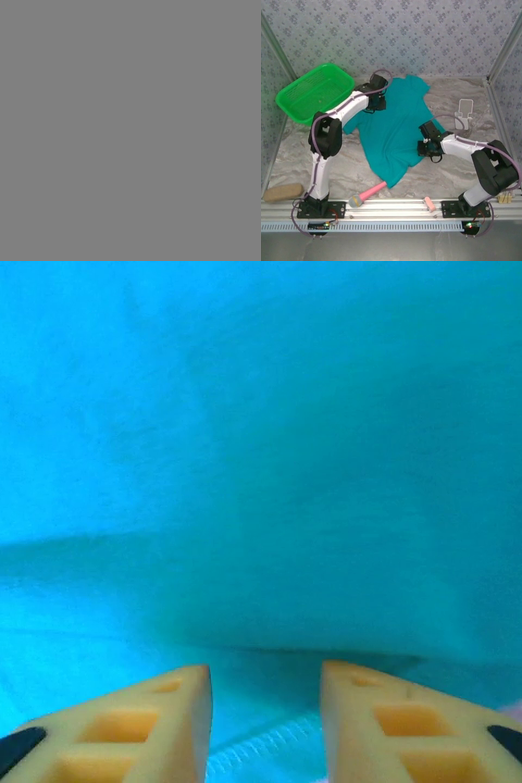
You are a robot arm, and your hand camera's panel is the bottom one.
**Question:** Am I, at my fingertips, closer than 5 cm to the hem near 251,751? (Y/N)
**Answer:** Y.

